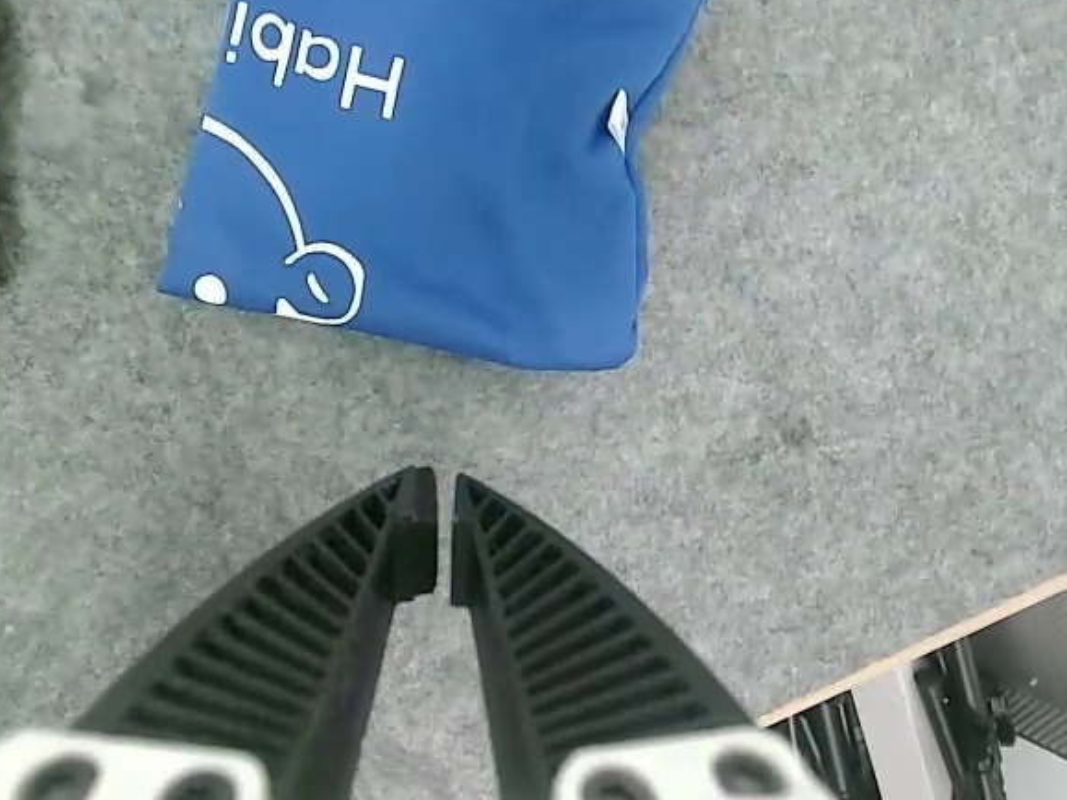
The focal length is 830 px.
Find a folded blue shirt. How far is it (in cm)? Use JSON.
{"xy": [441, 118], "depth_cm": 26.5}
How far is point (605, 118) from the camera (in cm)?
26.9
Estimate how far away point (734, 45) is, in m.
0.309
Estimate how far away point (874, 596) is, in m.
0.334
